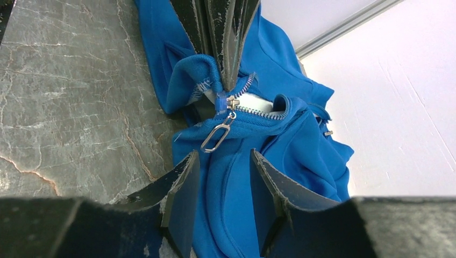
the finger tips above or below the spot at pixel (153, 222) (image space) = above
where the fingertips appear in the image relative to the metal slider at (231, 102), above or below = below
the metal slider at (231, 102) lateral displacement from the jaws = 0.005 metres to the right
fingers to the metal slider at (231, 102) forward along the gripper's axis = 0.028 metres
